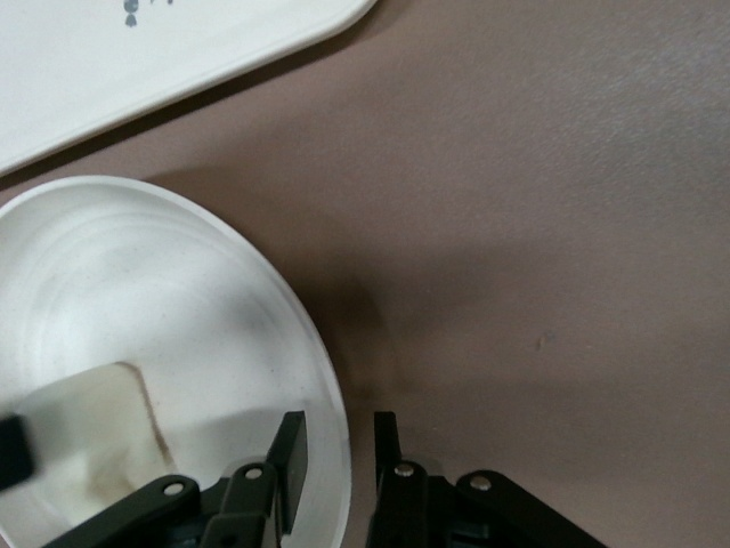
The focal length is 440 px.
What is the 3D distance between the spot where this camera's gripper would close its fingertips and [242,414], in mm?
40

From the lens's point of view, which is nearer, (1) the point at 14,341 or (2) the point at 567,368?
(2) the point at 567,368

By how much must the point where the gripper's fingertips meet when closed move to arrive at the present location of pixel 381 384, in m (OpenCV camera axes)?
(0.016, -0.018, 0.004)

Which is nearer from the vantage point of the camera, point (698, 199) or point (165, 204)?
point (698, 199)

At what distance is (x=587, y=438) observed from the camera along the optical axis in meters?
0.15

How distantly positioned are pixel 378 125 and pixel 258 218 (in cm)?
5.8

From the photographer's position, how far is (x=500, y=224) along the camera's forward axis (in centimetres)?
14.8

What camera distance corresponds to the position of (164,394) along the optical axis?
0.595 feet

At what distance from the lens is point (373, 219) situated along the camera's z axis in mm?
160

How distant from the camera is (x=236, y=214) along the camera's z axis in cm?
17.4

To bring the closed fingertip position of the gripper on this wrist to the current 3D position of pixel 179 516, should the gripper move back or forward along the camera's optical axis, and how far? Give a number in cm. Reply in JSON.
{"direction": "back", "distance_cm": 6.0}

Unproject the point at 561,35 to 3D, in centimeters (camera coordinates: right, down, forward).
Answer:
(6.0, -7.4, 13.5)

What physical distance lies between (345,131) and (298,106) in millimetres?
20

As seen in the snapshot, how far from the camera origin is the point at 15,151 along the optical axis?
0.621 ft

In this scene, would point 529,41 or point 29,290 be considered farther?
point 29,290

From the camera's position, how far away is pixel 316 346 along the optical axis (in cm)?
15.7

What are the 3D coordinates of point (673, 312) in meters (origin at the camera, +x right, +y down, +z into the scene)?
(0.096, 0.011, 0.138)

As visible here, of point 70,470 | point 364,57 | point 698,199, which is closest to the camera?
point 698,199

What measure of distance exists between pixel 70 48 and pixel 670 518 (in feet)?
0.93

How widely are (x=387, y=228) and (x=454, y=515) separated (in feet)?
0.30

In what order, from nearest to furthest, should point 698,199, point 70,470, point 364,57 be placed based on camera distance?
point 698,199 < point 364,57 < point 70,470

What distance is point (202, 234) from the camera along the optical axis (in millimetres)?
162

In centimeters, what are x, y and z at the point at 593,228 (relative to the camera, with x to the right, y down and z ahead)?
(7.2, -1.5, 14.1)

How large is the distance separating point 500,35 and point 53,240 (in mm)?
180

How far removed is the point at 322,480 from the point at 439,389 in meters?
0.05

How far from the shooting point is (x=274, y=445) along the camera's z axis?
135 millimetres

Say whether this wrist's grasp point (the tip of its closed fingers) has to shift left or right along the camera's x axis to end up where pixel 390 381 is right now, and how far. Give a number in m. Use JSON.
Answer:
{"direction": "right", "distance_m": 0.019}
